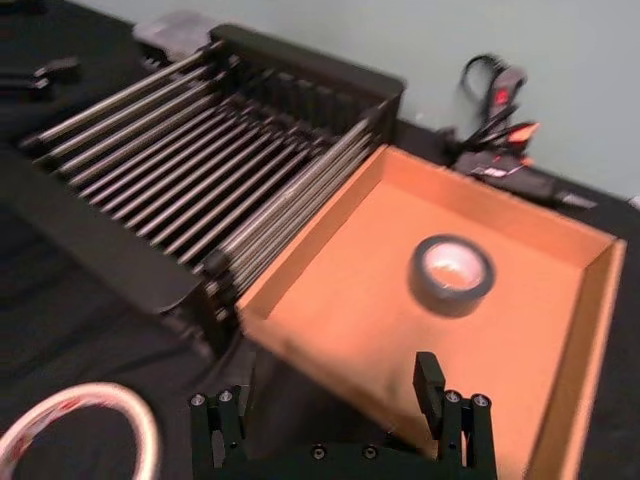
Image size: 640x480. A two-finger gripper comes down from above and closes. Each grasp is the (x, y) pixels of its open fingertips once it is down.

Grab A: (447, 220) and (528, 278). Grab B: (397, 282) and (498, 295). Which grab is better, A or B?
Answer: B

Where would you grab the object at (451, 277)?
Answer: [[395, 261], [498, 305]]

